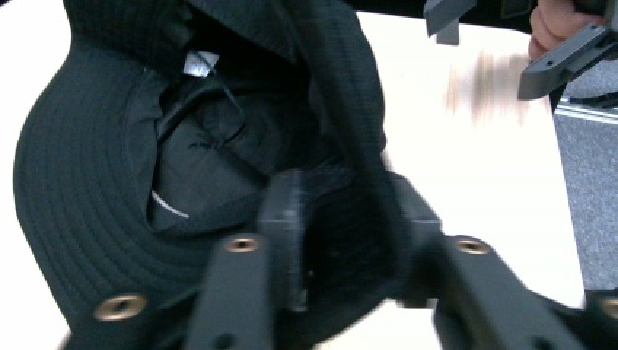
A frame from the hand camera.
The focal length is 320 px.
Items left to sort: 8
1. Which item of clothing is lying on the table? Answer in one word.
Hat
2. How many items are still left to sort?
There are 8 items left to sort.
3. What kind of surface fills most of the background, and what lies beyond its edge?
It is a pale, light wood-toned tabletop, with a grey floor beyond its edge.
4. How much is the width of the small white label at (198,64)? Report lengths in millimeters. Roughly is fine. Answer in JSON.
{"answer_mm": 23}
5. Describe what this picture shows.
A robotic gripper is at a black fabric hat with a stitched brim on a pale table, while part of another gripper and a person's fingers appear at the top right.
